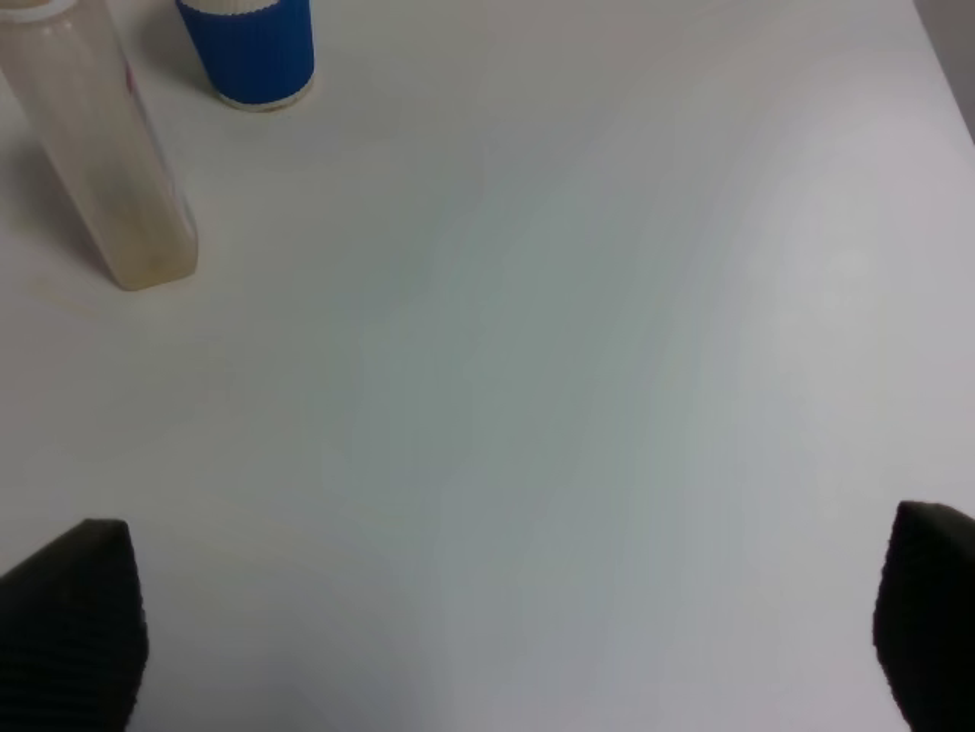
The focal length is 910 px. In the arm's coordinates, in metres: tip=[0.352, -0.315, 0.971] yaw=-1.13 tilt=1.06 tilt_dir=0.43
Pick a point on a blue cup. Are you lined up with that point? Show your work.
Blue cup: pixel (252, 49)
Going straight down, the gripper lands: below the image
Error right in the image: about -0.117 m
Error up in the image: about 0.361 m
Image right, in the arm's axes = (cos(yaw), sin(yaw)) = (cos(-1.13), sin(-1.13)) = (0.427, -0.904)
Image up, in the arm's axes = (-sin(yaw), cos(yaw)) = (0.904, 0.427)
Move = error right * image right + error up * image up = -0.117 * (0.427, -0.904) + 0.361 * (0.904, 0.427) = (0.276, 0.260) m
Goal = tip + move = (0.352, -0.315) + (0.276, 0.260) = (0.628, -0.055) m
Length of the move = sqrt(0.276^2 + 0.260^2) = 0.379 m
Lined up (within 0.02 m)? 0.379 >= 0.02, so no
